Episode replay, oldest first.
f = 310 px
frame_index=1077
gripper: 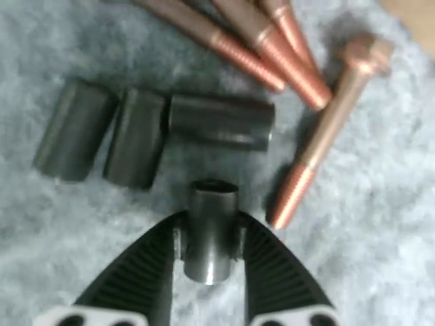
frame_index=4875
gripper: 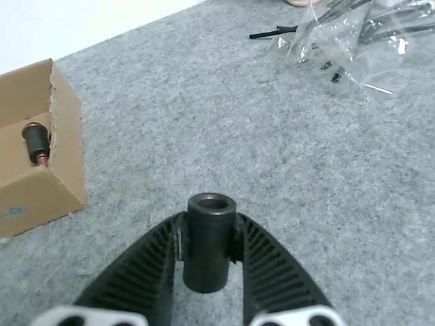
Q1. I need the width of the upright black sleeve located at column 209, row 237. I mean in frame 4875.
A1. 22 millimeters

